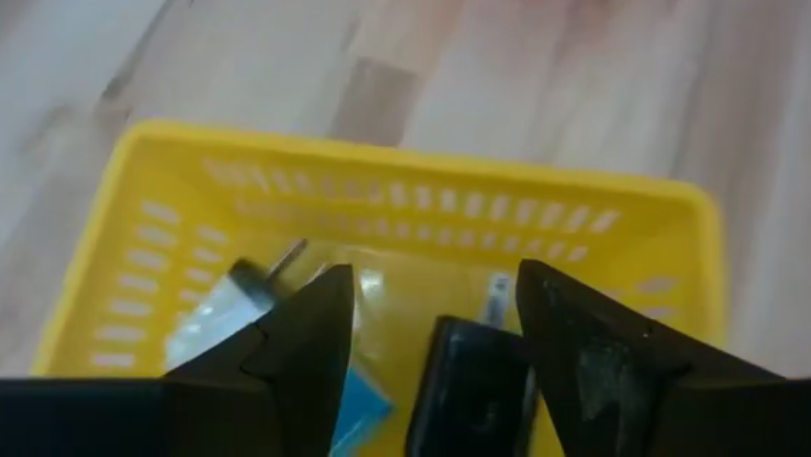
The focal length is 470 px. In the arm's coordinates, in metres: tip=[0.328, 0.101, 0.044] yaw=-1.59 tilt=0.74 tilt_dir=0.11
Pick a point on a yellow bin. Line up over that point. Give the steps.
Yellow bin: at (434, 220)
Spot straight below the gripper: (446, 316)
Offset right in the picture ≈ -0.002 m
Offset up in the picture ≈ 0.025 m
Picture right, in the arm's axes = (cos(yaw), sin(yaw)) = (cos(-1.59), sin(-1.59)) = (-0.019, -1.000)
Picture up, in the arm's axes = (-sin(yaw), cos(yaw)) = (1.000, -0.019)
Move = offset right × picture right + offset up × picture up = -0.002 × (-0.019, -1.000) + 0.025 × (1.000, -0.019) = (0.025, 0.002) m
New position = tip + move = (0.328, 0.101) + (0.025, 0.002) = (0.353, 0.103) m
Length of the move = √(0.025² + 0.002²) = 0.025 m
Lined up to begin with (within 0.02 m)? 0.025 ≥ 0.02, so no
